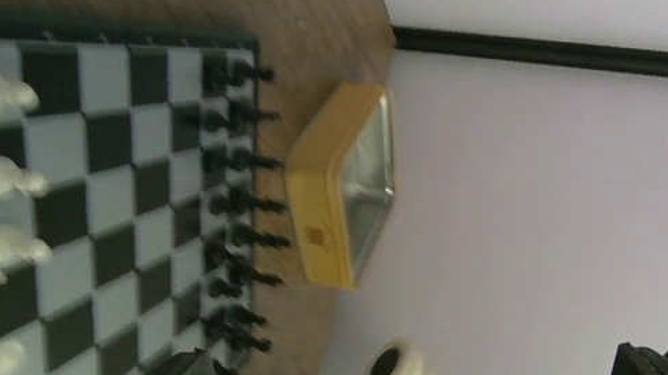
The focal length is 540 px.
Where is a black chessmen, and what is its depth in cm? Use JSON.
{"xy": [245, 235], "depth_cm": 41.3}
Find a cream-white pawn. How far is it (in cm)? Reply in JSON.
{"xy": [0, 179], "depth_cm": 21.8}
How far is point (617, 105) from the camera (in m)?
0.823
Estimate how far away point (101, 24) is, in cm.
26.5
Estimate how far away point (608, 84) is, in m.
0.835
